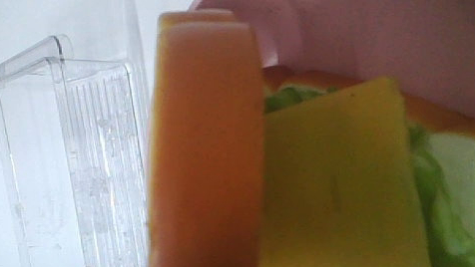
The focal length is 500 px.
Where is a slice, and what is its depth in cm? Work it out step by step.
Position in the image: (208, 132)
Edge pixels: (149, 200), (260, 202)
Size in pixels = sqrt((260 - 149)^2 + (202 - 200)^2) = 111 px
Real size: about 1.8 cm
Depth = focal length * real size / size in pixels = 500 * 1.8 / 111 = 8.1 cm
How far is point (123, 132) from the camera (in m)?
0.32
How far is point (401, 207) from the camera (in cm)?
12.8
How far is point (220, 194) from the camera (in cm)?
8.0
